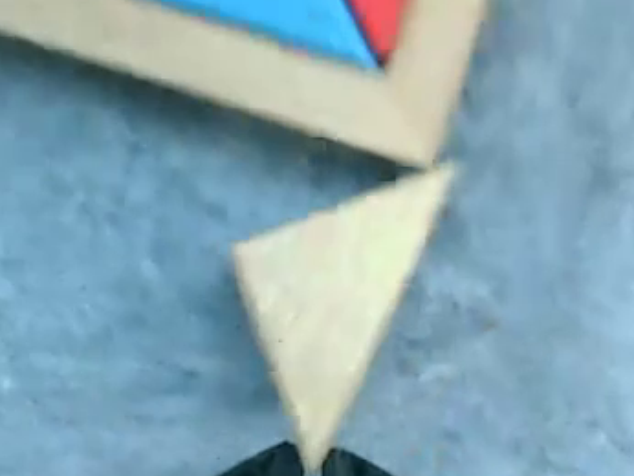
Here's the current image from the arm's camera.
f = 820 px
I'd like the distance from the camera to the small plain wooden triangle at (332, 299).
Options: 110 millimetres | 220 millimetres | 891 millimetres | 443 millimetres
110 millimetres
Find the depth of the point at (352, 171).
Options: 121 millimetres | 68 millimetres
121 millimetres
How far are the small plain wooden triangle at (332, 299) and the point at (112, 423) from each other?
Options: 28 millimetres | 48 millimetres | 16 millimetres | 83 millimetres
48 millimetres
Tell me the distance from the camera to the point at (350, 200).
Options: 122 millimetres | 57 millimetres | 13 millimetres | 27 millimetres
122 millimetres
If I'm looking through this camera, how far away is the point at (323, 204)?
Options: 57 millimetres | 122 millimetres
122 millimetres
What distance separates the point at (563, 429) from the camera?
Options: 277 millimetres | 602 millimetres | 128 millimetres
128 millimetres
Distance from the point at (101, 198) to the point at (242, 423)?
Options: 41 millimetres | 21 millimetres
41 millimetres
